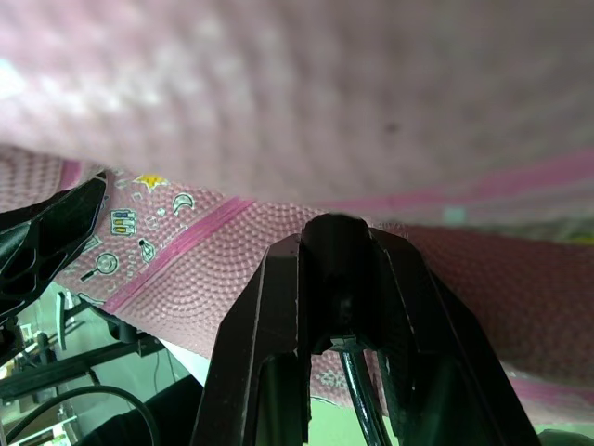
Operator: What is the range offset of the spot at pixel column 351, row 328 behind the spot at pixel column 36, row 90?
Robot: about 0.9 in
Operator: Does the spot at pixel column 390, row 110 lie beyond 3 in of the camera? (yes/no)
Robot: no
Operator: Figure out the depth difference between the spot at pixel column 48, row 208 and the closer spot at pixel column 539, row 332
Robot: about 0.9 in
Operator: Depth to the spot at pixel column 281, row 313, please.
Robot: about 2.5 in
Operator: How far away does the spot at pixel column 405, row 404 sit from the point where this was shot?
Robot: about 2.5 in
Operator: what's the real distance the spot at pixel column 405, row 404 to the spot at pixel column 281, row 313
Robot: about 1.1 in
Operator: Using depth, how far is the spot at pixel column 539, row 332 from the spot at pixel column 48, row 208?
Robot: about 4.8 in
